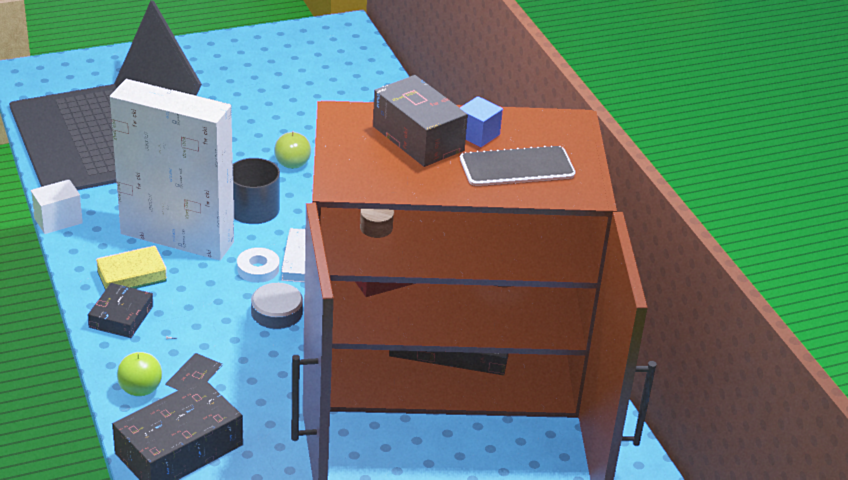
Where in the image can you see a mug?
(255,190)

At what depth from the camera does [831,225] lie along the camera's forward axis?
161.34 inches

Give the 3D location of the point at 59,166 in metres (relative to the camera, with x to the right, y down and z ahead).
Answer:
(-0.662, -0.133, 2.808)

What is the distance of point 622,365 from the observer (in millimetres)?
2067

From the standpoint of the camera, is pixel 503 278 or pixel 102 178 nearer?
pixel 503 278

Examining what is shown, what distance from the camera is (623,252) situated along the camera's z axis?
6.800 ft

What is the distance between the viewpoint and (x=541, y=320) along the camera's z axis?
2352mm

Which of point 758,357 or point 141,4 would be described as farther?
point 141,4

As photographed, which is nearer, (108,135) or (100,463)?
(108,135)

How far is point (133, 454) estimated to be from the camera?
2215mm

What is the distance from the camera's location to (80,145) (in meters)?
2.862

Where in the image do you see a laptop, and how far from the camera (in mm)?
(83, 115), 2942 mm

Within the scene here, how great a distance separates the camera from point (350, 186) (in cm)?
215.3

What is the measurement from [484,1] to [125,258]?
0.768 metres

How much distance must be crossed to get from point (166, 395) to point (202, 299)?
0.232m

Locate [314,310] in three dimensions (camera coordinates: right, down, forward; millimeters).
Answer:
(-147, 95, 2078)

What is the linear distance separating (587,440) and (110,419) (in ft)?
2.353

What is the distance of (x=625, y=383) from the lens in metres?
2.066

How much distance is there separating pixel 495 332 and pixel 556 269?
0.497ft
